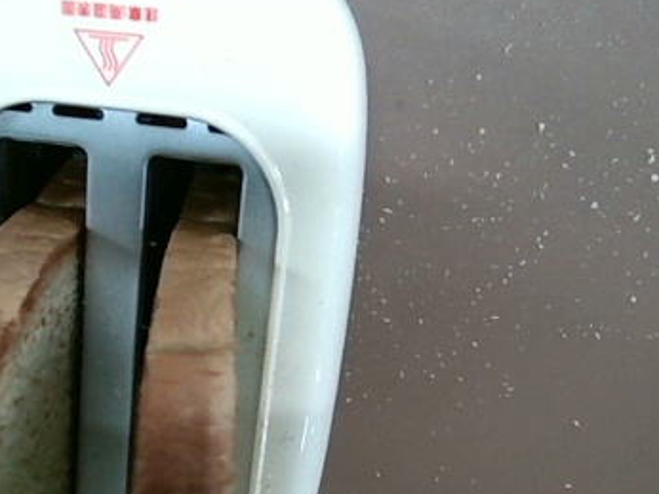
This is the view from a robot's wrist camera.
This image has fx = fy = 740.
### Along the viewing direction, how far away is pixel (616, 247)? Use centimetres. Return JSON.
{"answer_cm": 36.2}

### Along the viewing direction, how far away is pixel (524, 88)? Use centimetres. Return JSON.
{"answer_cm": 34.3}

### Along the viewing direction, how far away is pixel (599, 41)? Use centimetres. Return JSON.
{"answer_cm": 33.9}

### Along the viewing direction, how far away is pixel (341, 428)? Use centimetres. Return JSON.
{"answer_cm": 38.2}

